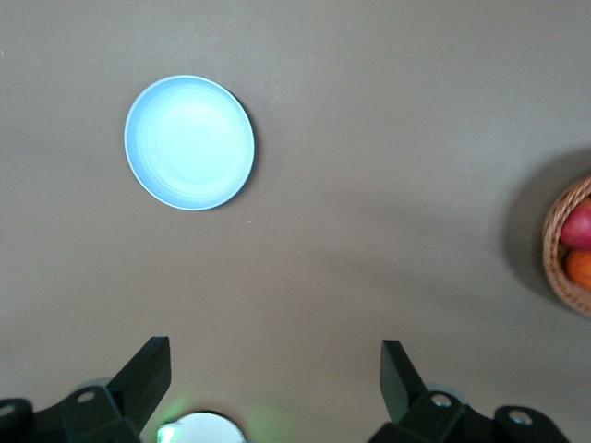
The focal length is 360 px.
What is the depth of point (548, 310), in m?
0.599
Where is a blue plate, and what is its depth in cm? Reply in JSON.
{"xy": [189, 138], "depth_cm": 55.2}
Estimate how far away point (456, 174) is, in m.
0.551
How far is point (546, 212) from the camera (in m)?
0.558
